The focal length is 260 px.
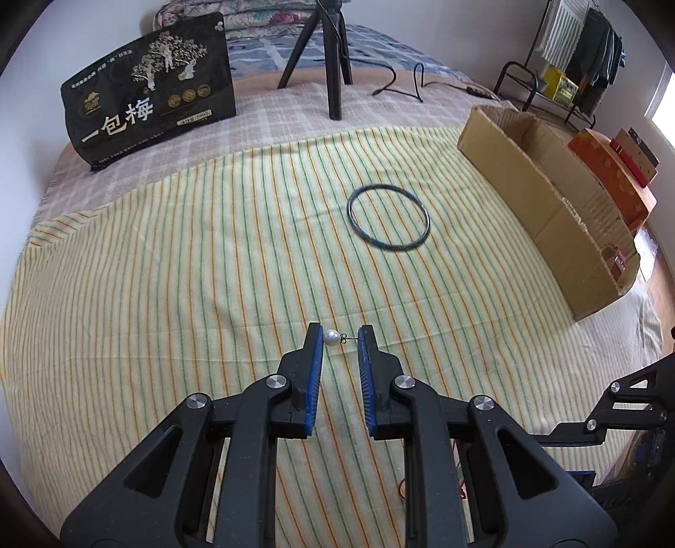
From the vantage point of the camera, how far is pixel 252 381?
13.5 cm

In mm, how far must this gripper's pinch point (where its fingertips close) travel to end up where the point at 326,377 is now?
33

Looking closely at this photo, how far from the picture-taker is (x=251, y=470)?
0.043m

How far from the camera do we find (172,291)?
154 mm

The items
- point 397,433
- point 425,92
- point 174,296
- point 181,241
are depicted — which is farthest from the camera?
point 425,92

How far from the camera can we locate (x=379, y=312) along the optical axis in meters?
0.164

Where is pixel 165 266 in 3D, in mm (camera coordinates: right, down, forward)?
(-129, 1, 163)

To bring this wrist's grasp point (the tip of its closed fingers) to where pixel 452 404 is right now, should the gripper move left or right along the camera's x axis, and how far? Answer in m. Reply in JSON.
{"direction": "right", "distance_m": 0.038}

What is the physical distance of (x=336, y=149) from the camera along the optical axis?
0.800 feet

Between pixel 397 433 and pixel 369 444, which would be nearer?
pixel 397 433

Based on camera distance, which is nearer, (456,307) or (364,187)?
(456,307)

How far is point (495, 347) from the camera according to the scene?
15.8 centimetres

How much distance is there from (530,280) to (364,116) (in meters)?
0.267

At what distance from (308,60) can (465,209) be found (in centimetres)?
54.2

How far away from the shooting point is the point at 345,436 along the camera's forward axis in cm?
12.5

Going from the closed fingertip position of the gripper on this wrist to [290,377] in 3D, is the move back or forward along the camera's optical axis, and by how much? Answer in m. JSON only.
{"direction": "back", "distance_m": 0.048}

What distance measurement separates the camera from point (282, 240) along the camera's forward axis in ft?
0.608

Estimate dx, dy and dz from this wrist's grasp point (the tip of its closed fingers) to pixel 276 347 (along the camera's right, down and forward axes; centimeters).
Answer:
(-3.7, 1.4, 1.7)

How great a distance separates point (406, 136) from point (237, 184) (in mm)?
192

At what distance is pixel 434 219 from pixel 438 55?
1.890m

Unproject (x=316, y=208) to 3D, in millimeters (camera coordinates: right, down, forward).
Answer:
(-18, -46, 202)

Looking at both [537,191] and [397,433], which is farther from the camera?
[537,191]

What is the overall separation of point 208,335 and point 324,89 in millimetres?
368

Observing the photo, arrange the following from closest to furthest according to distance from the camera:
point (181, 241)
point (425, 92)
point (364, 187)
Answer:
point (181, 241) → point (364, 187) → point (425, 92)

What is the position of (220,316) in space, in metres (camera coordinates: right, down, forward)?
(-0.075, 0.032, 0.152)

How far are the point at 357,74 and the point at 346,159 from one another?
0.960ft

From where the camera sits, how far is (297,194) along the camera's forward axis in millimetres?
209
